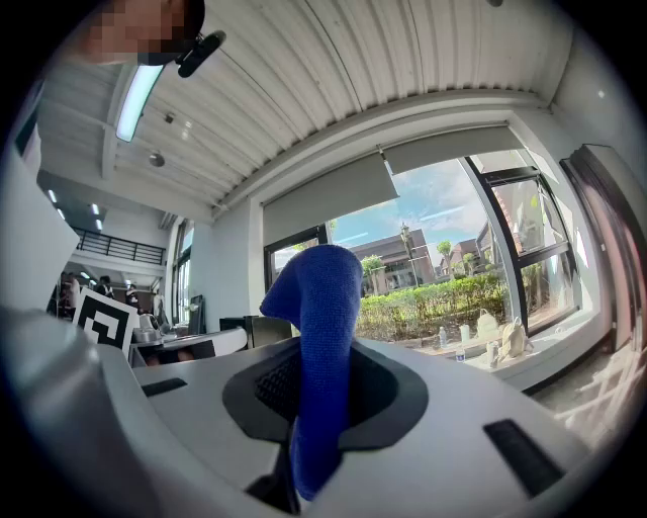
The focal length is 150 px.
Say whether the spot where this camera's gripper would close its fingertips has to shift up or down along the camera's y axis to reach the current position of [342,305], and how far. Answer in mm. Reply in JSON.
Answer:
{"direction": "up", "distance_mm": 29}

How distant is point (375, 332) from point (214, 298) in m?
2.32

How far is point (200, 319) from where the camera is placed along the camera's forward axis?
204.8 centimetres

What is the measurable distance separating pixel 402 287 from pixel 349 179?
1238 millimetres

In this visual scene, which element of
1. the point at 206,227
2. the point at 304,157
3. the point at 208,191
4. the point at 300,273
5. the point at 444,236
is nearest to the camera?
the point at 300,273

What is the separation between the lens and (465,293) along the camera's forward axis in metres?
1.05

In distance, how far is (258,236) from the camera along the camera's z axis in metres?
1.95

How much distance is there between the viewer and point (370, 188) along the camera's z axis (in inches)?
55.64

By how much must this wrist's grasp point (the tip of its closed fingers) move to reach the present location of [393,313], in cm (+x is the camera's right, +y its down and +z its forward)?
(60.7, 43.0, 118.3)

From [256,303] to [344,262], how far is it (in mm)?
1936

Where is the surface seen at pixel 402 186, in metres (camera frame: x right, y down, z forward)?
(0.765, -0.755, 1.379)

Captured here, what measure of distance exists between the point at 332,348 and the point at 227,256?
2394 mm

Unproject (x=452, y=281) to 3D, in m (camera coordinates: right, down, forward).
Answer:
(1.095, 0.189, 1.117)

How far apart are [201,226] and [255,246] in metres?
1.99

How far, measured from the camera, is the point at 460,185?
1.14m

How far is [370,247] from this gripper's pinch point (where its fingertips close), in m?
1.42

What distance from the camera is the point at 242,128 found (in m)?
1.21

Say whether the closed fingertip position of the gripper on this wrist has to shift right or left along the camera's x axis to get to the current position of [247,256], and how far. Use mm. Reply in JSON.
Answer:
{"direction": "left", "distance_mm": 1004}

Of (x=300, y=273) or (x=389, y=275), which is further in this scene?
(x=389, y=275)

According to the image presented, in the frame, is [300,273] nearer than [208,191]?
Yes

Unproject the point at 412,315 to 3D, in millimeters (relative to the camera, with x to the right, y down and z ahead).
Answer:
(762, 492, 1222)

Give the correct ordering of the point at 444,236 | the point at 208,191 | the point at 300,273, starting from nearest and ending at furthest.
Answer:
the point at 300,273
the point at 444,236
the point at 208,191

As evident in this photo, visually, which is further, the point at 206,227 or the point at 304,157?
the point at 206,227

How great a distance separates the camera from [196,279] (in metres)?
2.45

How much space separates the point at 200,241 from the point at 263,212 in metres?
1.75

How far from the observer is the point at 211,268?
85.59 inches

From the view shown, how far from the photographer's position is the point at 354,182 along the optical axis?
4.933 feet
